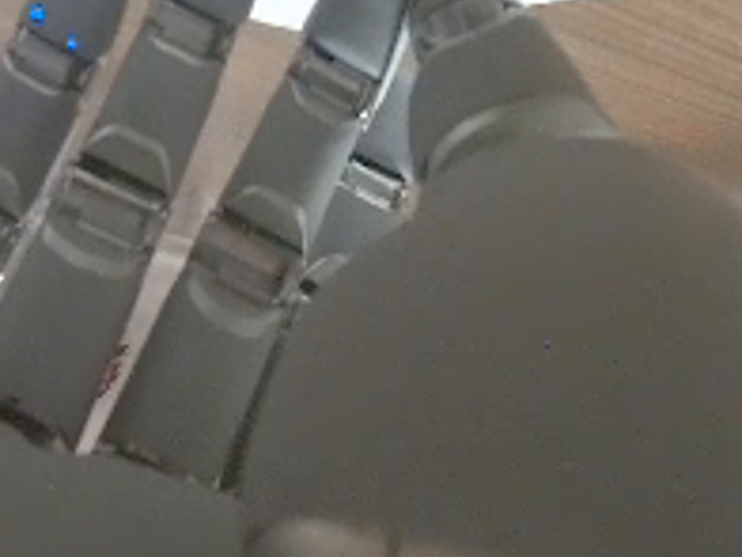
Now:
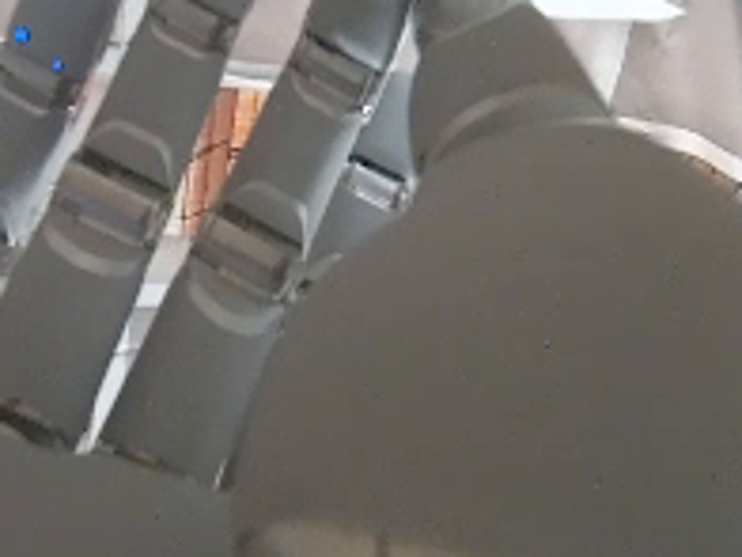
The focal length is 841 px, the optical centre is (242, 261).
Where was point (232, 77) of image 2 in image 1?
hidden
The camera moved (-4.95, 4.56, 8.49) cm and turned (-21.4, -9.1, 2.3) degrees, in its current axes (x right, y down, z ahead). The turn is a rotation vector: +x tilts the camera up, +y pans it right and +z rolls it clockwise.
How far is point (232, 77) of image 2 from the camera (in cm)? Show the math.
In image 1: hidden, so can't triangulate
Depth by eye ≈ 58.8 cm
